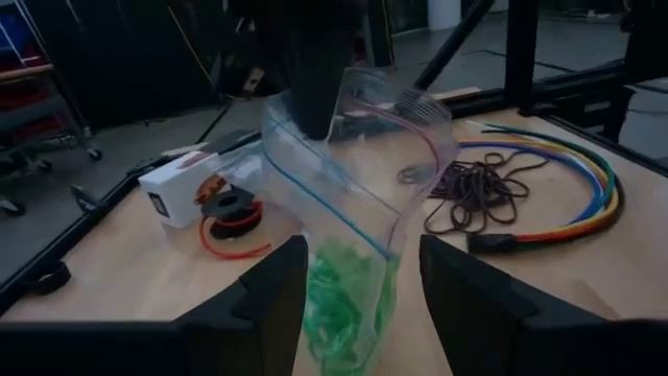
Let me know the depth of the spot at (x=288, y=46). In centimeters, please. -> Approximately 17.6 centimeters
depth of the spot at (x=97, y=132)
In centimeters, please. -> Approximately 405.7 centimeters
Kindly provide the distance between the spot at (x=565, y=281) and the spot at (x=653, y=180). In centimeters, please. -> Approximately 19.3 centimeters
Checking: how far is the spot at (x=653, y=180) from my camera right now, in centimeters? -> Approximately 34.5 centimeters
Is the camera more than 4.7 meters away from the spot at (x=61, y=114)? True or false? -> False
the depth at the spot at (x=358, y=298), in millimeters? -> Approximately 162 millimeters
